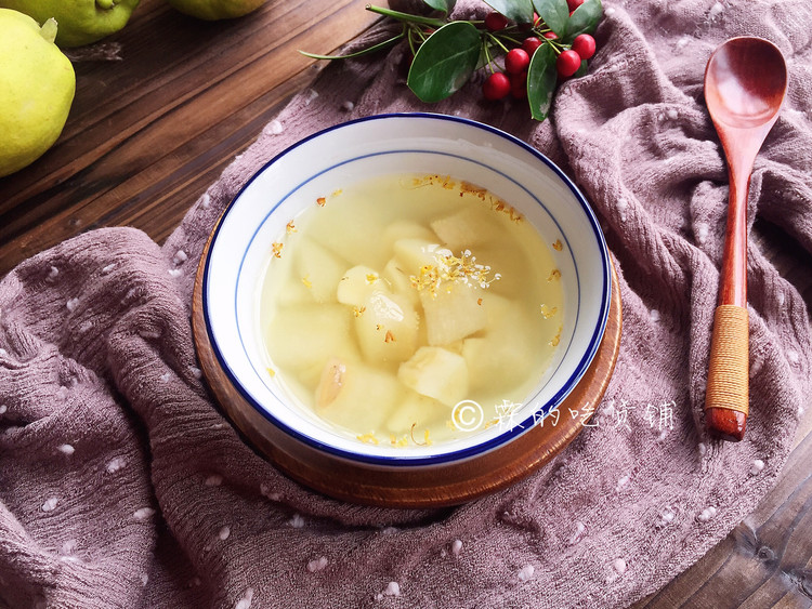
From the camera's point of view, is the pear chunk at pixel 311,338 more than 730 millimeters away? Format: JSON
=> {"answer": false}
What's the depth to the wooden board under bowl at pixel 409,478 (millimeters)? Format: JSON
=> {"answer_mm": 419}
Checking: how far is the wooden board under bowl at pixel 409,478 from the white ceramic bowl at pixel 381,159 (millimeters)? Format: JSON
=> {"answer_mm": 132}
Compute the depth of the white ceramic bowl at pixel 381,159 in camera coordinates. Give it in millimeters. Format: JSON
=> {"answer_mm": 464}
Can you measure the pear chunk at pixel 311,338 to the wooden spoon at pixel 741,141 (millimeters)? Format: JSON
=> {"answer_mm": 206}
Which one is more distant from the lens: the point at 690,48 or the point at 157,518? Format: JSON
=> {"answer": "point at 690,48"}
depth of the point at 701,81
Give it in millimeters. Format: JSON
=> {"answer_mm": 515}
